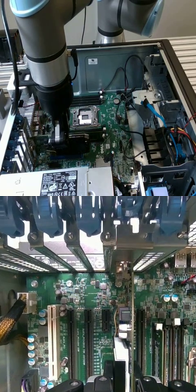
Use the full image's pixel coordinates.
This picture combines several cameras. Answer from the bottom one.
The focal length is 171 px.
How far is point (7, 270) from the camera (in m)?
0.175
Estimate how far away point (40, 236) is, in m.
0.093
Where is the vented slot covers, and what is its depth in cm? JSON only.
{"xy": [151, 261], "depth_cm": 13.9}
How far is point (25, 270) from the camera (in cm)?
18.1
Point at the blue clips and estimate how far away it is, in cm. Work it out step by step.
Position in the image: (78, 214)
Opposite edges: (76, 217), (99, 214)
Size in the image = sqrt((99 - 76)^2 + (217 - 214)^2) = 23 px
True size ≈ 1.1 cm
Distance = focal length * true size / size in the image = 171 * 1.1 / 23 = 8.2 cm
